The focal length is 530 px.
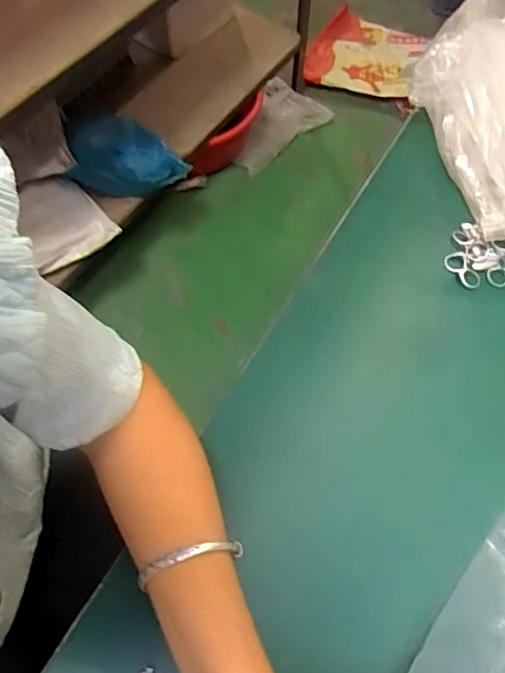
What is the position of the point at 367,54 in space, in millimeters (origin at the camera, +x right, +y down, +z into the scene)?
(401, -982, 1858)

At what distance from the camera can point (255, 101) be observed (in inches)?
58.32

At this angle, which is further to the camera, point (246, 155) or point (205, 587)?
point (246, 155)

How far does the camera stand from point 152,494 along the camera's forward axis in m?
0.323

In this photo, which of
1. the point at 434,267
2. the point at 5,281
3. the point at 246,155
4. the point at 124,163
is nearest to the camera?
the point at 5,281

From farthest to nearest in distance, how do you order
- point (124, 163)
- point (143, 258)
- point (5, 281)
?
point (143, 258) → point (124, 163) → point (5, 281)

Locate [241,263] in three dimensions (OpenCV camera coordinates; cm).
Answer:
(-2.7, -18.5, 135.1)

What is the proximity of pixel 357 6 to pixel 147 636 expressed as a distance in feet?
8.518

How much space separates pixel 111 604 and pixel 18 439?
14.9cm

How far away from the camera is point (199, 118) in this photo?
1.400 metres

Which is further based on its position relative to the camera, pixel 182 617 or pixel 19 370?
pixel 182 617

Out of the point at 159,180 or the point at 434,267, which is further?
the point at 159,180

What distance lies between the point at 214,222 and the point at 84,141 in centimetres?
38.8

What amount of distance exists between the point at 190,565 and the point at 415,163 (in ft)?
1.591

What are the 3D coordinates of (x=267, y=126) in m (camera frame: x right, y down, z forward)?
(0.047, -0.653, 1.661)

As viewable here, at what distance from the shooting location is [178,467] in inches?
13.03

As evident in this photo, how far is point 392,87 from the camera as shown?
5.661 feet

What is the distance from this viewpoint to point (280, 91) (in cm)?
174.4

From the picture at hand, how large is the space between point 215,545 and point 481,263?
0.382m

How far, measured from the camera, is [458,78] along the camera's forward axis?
0.561 m

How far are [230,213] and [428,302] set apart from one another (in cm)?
102.3

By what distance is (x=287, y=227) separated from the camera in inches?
55.26

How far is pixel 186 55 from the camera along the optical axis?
1586 mm
